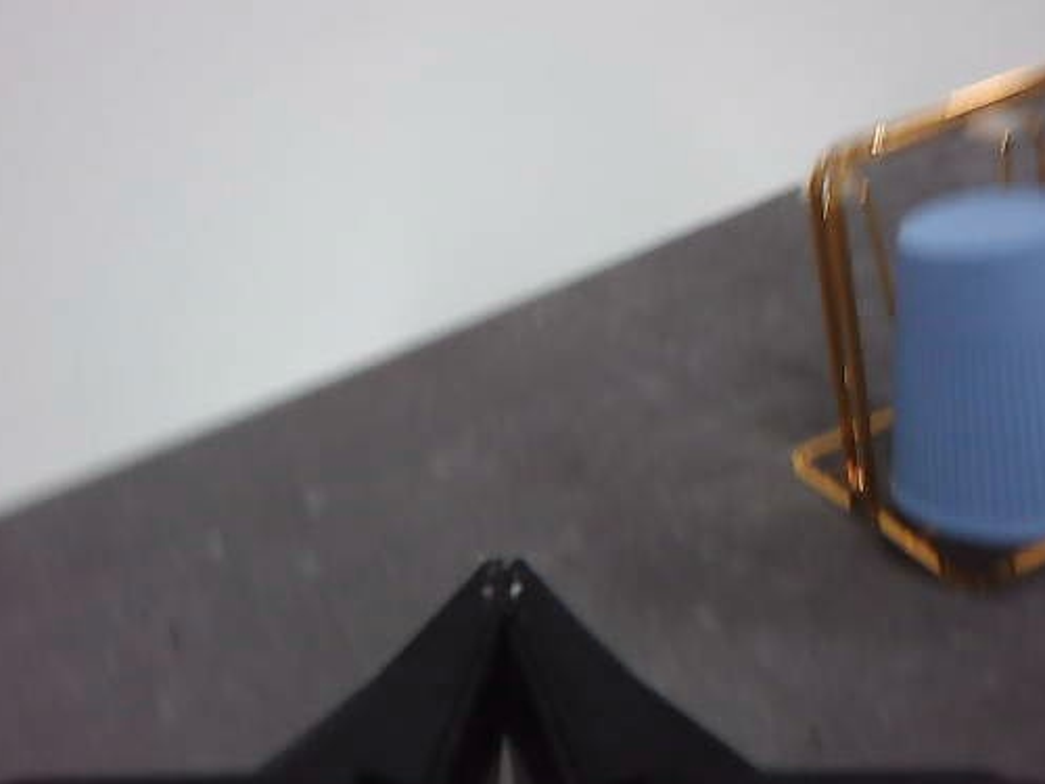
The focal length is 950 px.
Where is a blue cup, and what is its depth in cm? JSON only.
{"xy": [1010, 442], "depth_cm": 32.7}
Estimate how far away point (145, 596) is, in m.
0.554
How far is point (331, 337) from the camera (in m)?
0.759
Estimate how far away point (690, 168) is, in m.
0.822
